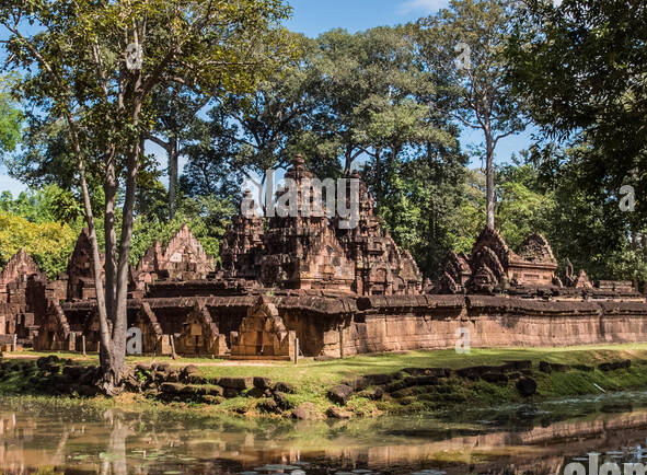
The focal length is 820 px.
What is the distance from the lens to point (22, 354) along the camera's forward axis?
26.3 metres

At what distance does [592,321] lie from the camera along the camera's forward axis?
29.8 metres

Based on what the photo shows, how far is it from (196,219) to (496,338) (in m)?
29.7

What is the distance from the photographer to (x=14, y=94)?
19.3 m

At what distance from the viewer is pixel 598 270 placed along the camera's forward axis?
4743 cm

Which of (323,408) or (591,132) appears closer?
(591,132)

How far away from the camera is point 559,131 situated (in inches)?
488

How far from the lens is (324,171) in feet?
173

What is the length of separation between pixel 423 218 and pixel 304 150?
8.61 metres

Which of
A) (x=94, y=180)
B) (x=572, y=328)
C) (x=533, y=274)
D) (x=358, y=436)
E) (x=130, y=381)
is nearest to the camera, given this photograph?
(x=358, y=436)

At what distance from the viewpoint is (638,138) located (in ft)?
34.9

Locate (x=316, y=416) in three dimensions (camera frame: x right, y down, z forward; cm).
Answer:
(-14, 344, 1561)

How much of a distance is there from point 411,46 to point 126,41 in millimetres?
37138

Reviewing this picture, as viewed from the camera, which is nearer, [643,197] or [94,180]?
[643,197]

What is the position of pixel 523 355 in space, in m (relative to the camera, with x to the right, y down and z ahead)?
(5.71, 3.37, 23.45)

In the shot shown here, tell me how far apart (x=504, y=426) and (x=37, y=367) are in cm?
1305

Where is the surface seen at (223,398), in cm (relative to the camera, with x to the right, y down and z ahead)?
(-210, 339, 1703)

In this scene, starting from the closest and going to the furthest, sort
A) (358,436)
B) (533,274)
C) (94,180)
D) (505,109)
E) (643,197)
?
1. (643,197)
2. (358,436)
3. (94,180)
4. (533,274)
5. (505,109)

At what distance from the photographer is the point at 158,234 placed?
46.4 meters

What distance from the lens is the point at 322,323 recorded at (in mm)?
21488

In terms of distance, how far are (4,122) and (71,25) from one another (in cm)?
4330

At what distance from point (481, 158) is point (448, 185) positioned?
4137 millimetres
